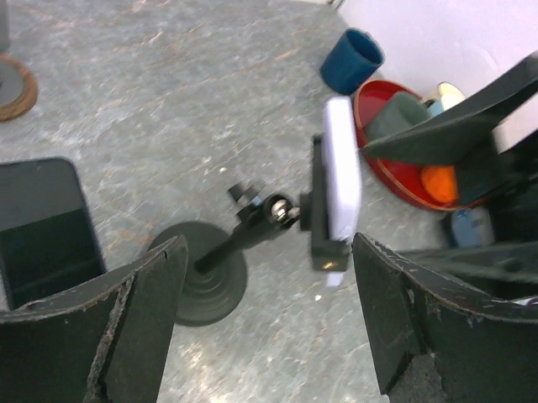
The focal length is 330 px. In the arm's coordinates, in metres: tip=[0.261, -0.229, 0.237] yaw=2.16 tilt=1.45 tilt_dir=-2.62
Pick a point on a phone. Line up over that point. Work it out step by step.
Phone: at (49, 247)
Spot straight below the gripper: (171, 330)
Error right in the image ≈ -0.121 m
Error up in the image ≈ 0.059 m
Image right, in the arm's axes = (cos(yaw), sin(yaw)) = (cos(2.16), sin(2.16)) = (-0.556, 0.831)
Image up, in the arm's axes = (-sin(yaw), cos(yaw)) = (-0.831, -0.556)
Move = error right · image right + error up · image up = -0.121 · (-0.556, 0.831) + 0.059 · (-0.831, -0.556) = (0.018, -0.133) m
New position = tip + move = (0.261, -0.229) + (0.018, -0.133) = (0.279, -0.362) m
Length of the move = √(0.018² + (-0.133)²) = 0.134 m
Lined up to begin with (within 0.02 m)? 0.134 ≥ 0.02, so no
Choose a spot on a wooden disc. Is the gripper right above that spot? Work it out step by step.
Wooden disc: at (25, 101)
Spot straight below the gripper: (171, 330)
Error right in the image ≈ -0.190 m
Error up in the image ≈ 0.212 m
Image right, in the arm's axes = (cos(yaw), sin(yaw)) = (cos(2.16), sin(2.16)) = (-0.556, 0.831)
Image up, in the arm's axes = (-sin(yaw), cos(yaw)) = (-0.831, -0.556)
Move = error right · image right + error up · image up = -0.190 · (-0.556, 0.831) + 0.212 · (-0.831, -0.556) = (-0.071, -0.276) m
New position = tip + move = (0.261, -0.229) + (-0.071, -0.276) = (0.190, -0.505) m
Length of the move = √((-0.071)² + (-0.276)²) = 0.285 m
Lined up (within 0.02 m)? 0.285 ≥ 0.02, so no
